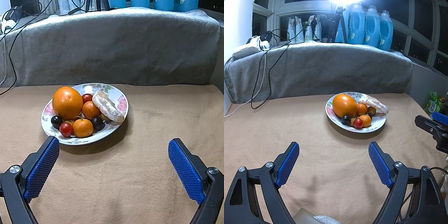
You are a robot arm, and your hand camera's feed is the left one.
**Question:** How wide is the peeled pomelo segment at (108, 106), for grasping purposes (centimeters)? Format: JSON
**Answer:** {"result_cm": 2.6}

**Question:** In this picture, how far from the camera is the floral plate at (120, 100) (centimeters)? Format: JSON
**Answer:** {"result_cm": 30.5}

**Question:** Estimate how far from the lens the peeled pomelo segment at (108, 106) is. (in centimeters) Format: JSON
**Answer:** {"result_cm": 24.5}

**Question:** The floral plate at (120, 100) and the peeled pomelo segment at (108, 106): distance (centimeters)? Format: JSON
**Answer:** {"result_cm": 6.5}

